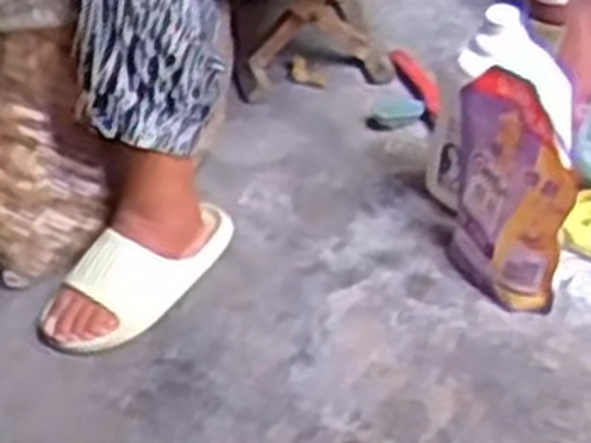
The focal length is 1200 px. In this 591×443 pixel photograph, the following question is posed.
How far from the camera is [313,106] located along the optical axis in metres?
1.624

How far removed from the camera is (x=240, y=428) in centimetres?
123.3

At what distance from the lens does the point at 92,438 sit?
1235mm

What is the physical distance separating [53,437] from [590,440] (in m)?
0.552

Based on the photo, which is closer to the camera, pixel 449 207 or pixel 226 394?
pixel 226 394

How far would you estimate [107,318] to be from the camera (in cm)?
132.5

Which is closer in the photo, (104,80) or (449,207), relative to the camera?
(104,80)

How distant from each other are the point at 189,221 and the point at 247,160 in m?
0.171

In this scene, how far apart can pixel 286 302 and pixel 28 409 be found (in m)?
0.307

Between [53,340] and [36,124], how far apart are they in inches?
9.61

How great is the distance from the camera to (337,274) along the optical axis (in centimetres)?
140.2

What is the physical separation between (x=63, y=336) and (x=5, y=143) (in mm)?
234

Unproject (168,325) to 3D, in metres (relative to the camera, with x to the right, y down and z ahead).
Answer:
(-0.143, 0.118, 1.364)

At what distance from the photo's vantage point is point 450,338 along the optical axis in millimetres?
1312

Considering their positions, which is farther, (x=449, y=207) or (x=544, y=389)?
(x=449, y=207)

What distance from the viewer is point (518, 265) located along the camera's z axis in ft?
4.253

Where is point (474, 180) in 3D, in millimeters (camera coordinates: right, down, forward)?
(198, -45, 1329)

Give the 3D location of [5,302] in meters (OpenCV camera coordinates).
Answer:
(-0.332, 0.094, 1.381)

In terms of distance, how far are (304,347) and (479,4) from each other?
731 mm

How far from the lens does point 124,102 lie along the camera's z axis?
4.126 ft

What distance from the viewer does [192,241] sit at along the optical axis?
141.4 cm
